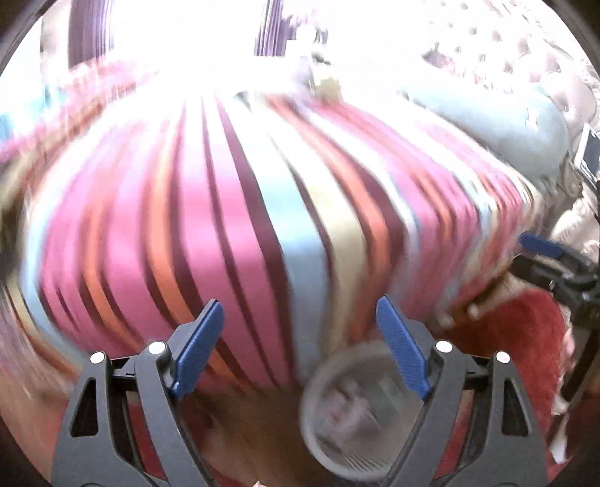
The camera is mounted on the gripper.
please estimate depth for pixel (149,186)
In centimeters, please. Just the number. 16.5
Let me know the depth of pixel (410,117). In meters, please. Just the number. 0.421
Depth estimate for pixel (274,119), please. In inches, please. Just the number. 11.2
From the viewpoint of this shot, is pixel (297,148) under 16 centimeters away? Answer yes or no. No.
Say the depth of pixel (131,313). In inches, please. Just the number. 5.3
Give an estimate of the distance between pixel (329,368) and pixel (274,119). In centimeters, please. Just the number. 37.7
